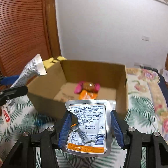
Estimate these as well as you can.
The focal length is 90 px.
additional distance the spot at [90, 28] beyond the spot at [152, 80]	766 mm.
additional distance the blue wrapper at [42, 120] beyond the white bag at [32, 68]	149 mm.
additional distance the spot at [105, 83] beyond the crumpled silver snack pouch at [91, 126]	294 mm.
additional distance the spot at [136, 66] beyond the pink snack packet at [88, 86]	1345 mm.
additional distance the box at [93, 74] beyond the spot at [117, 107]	131 mm.
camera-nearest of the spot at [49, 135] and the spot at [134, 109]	The spot at [49, 135].
